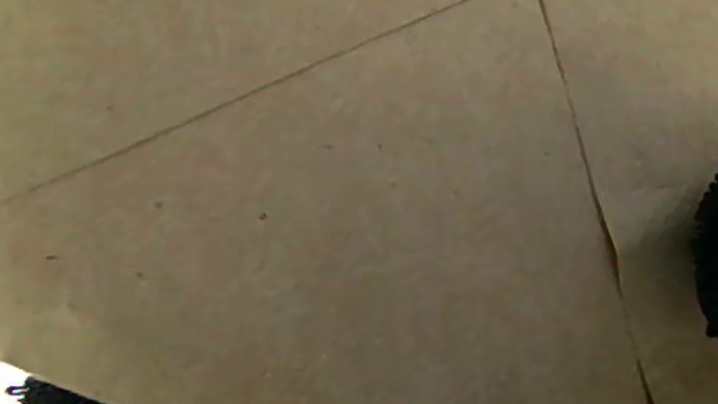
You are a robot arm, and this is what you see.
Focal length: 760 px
Operator: How much is the distance from the envelope at pixel <330, 215> to the point at <649, 311>?
Robot: 4.2 cm.
Operator: How much is the distance from the point at <275, 388> to the point at <412, 131>?
Robot: 3.5 cm.
Operator: How much is the distance from the point at <257, 313> to the point at <639, 401>?
Robot: 4.9 cm.
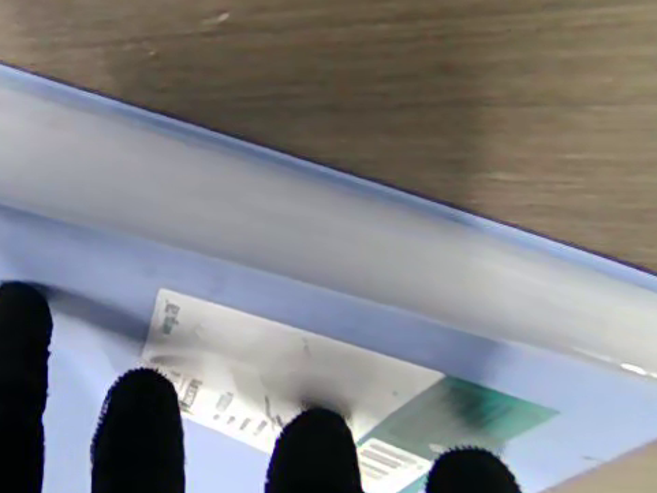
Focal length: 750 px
Operator: How much is the distance from the point at <507, 85> to the point at <308, 45>?
Robot: 3.0 cm.
Operator: How much is the distance from the point at <141, 133> to the point at <133, 209>?
Robot: 1.6 cm.
Operator: How much is the distance from the point at <484, 262> to the point at <458, 58>?
Robot: 3.7 cm.
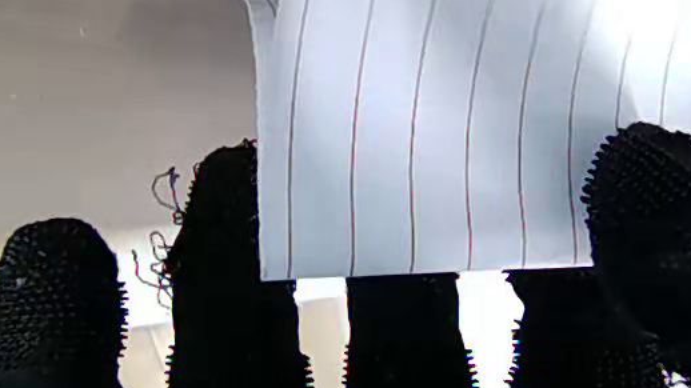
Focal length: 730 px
Operator: How much is the distance from the point at <192, 92> to the point at <15, 56>?
Robot: 4.6 cm.
Operator: How much is the distance from the point at <40, 35> to the point at <162, 23>?
Robot: 2.4 cm.
Operator: How much is the distance from the point at <234, 6> to the point at <243, 80>?
Robot: 4.8 cm.
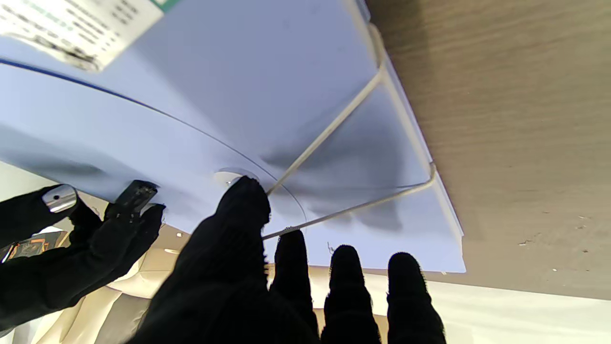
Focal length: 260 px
Operator: How much is the distance from the point at <442, 275> to the point at <568, 312>?
Robot: 14.9 cm.
Operator: How much is the distance from the point at <538, 85> to the point at <475, 304>?
Robot: 38.6 cm.
Operator: How much is the distance from the point at <425, 82> to the point at <588, 33>?
Robot: 4.1 cm.
